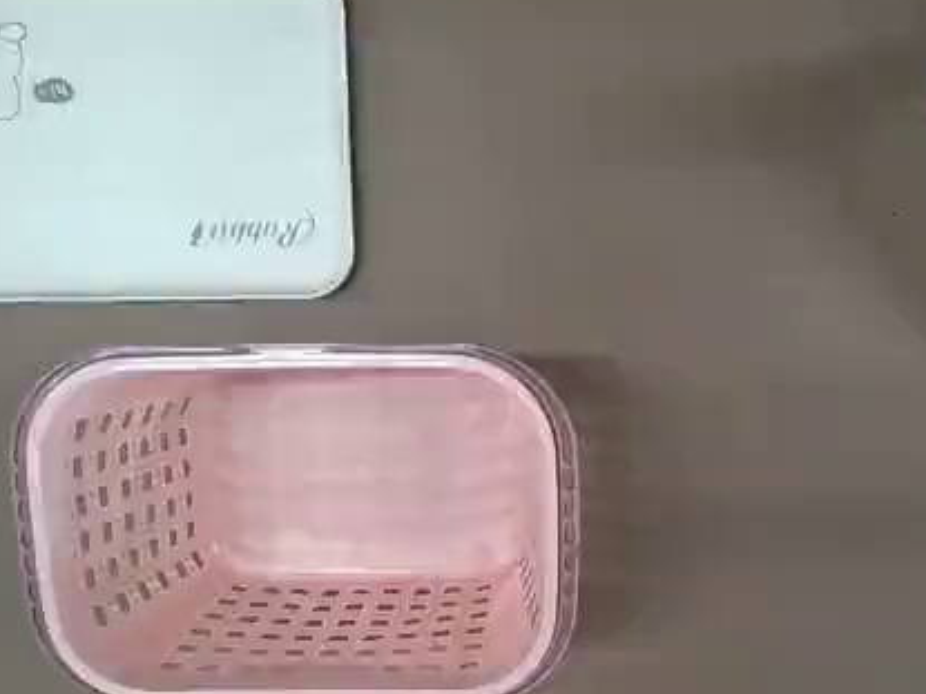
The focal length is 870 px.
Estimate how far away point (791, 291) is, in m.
0.612
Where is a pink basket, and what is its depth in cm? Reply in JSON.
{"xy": [264, 523], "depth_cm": 63.3}
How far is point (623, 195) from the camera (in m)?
0.600
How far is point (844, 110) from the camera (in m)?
0.592
